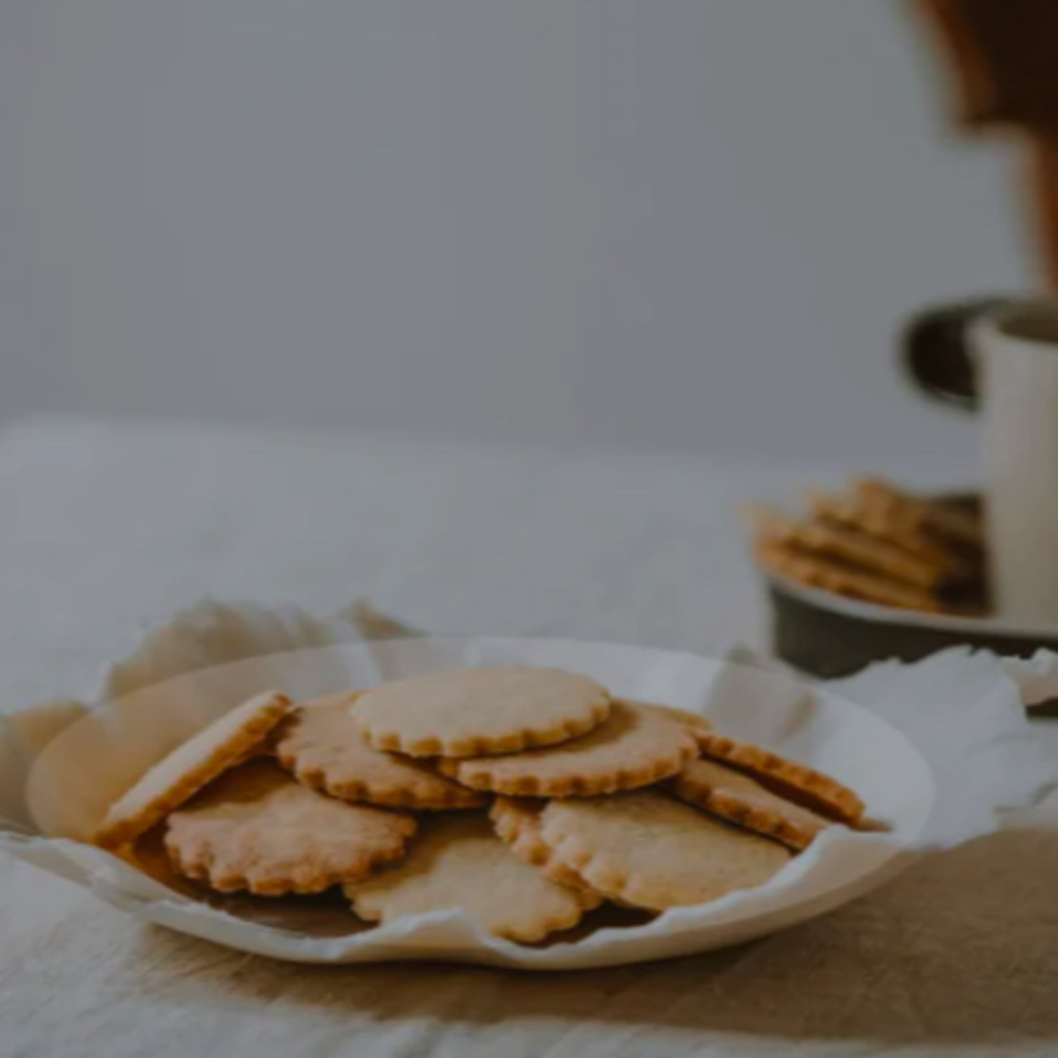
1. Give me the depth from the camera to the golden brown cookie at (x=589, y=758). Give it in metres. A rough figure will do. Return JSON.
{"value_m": 0.74}
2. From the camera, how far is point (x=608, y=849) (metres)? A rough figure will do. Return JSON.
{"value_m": 0.71}
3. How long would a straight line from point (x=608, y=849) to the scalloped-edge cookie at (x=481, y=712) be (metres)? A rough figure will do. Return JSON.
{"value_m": 0.07}
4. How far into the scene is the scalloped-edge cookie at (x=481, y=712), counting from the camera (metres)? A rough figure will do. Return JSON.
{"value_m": 0.76}
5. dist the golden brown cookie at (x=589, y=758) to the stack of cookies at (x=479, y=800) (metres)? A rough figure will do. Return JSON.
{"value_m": 0.03}
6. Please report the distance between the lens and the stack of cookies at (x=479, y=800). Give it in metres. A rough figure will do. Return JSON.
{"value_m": 0.75}
